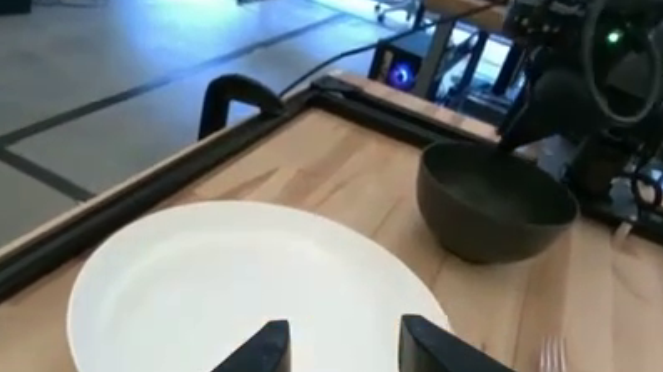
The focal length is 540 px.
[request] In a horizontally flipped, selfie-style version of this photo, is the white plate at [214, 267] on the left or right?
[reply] right
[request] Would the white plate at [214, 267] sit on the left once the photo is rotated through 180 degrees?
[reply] no
